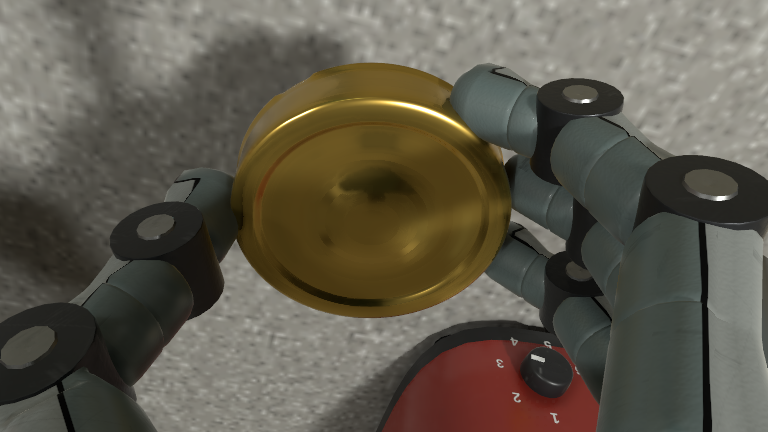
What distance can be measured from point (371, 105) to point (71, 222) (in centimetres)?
21.9

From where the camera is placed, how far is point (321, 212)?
4.56 inches

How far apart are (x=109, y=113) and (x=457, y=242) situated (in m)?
0.17

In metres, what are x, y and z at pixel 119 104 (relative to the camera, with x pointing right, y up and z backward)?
(-0.106, 0.045, -0.229)

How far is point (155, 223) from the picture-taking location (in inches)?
4.03

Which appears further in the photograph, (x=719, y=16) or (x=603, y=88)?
(x=719, y=16)

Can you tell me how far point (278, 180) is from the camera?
111 millimetres

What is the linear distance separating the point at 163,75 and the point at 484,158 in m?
0.16

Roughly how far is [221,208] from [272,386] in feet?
0.84

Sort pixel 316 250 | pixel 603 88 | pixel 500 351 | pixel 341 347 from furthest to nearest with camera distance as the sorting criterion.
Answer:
pixel 341 347, pixel 500 351, pixel 316 250, pixel 603 88

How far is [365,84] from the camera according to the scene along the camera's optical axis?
0.338 feet

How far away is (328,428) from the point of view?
371 mm

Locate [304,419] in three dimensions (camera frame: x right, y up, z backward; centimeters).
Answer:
(-5.1, -13.0, -36.4)

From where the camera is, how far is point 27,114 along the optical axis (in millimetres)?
231

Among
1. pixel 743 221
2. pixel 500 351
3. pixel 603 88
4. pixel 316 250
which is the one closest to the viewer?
pixel 743 221

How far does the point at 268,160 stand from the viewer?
107mm

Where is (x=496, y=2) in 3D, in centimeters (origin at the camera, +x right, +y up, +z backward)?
(4.1, 7.7, -20.6)

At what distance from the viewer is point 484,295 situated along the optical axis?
29.7cm

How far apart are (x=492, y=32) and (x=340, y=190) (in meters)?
0.13

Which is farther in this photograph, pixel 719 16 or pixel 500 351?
pixel 500 351

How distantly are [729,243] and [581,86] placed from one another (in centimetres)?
3.9

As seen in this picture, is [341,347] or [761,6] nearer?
[761,6]

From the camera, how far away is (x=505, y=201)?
0.374 feet
